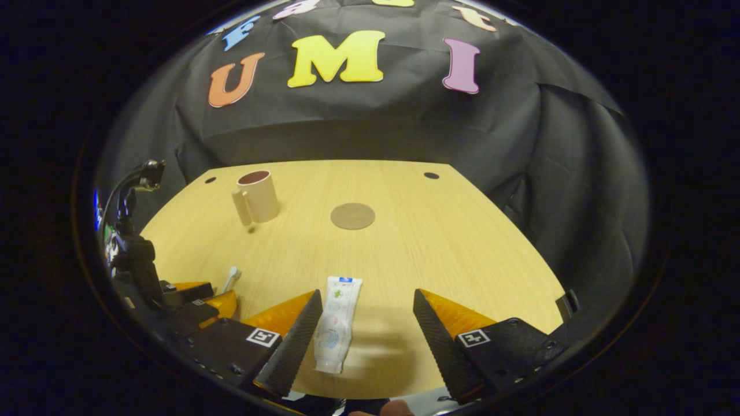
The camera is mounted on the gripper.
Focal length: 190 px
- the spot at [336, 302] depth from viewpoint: 22.5 centimeters
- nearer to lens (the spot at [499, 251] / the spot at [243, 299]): the spot at [243, 299]
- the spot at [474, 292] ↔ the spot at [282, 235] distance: 35.5 centimeters
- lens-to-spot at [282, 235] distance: 34.3 centimeters
